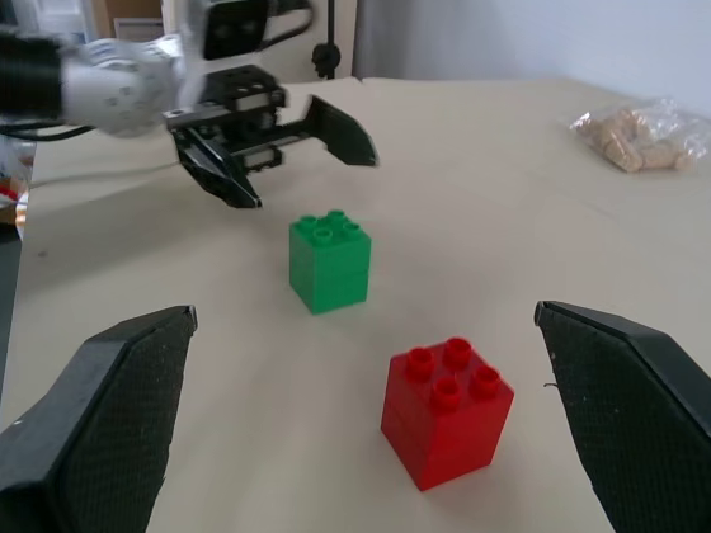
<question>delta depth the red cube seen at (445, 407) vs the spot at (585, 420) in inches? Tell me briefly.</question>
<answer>Around 3 inches, I think.</answer>
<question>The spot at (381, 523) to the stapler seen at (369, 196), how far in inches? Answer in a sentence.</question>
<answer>The camera can't see the stapler from here.</answer>
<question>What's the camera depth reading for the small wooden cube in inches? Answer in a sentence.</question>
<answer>I can't find the small wooden cube in this picture.</answer>
